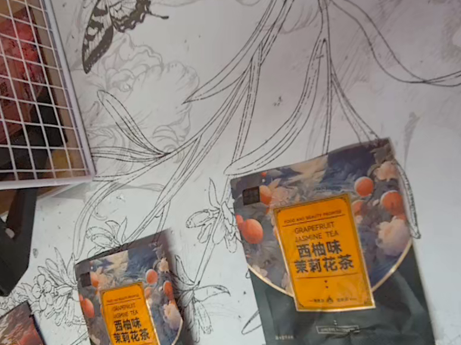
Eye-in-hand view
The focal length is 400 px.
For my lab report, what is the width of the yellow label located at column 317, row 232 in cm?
Around 3.6 centimeters
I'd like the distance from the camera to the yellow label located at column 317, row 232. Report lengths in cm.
Around 19.5 centimeters
